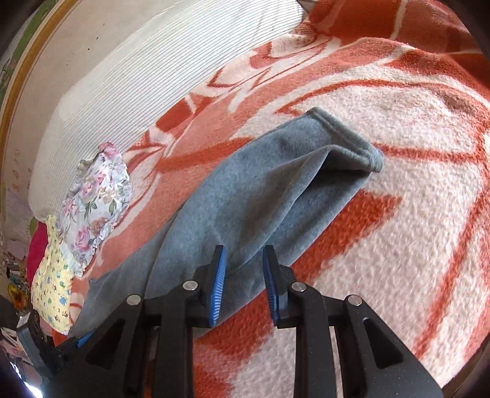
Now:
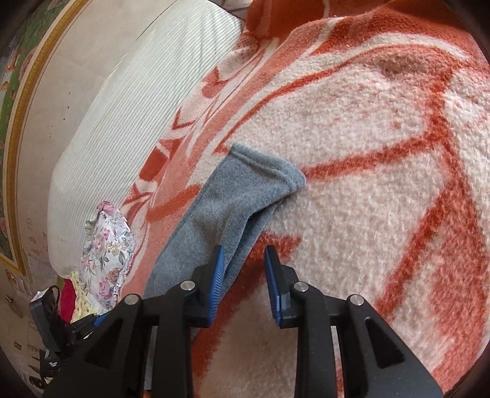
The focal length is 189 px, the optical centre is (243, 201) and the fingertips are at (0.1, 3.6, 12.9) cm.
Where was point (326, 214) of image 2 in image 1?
[419, 182]
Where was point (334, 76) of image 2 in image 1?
[407, 89]
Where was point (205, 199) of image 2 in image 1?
[271, 147]
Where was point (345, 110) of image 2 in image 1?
[420, 117]
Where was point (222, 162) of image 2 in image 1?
[297, 119]
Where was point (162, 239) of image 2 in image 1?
[185, 189]
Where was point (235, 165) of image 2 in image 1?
[315, 125]
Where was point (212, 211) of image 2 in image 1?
[281, 159]
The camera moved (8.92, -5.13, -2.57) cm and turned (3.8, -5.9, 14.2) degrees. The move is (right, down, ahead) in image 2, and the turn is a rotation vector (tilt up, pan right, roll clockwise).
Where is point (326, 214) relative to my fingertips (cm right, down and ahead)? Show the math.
Same point in image 1: (419, 182)
Lens distortion: too large to triangulate
Depth by eye ~ 11.2 cm
Right of the camera ~ 5.3 cm
Down from the camera ~ 0.8 cm
From the fingertips = (right, down, depth) - fingertips = (5.3, 0.8, 11.2) - (0.1, 3.6, 12.9) = (5.2, -2.8, -1.7) cm
Is that point where the fingertips would close? no
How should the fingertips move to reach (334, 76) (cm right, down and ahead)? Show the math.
Same point in image 1: (407, 89)
Lens distortion: too large to triangulate
Depth by eye ~ 15.3 cm
Right of the camera ~ 9.9 cm
Down from the camera ~ -13.7 cm
From the fingertips = (right, down, depth) - fingertips = (9.9, -13.7, 15.3) - (0.1, 3.6, 12.9) = (9.8, -17.3, 2.4) cm
Is that point where the fingertips would close? no
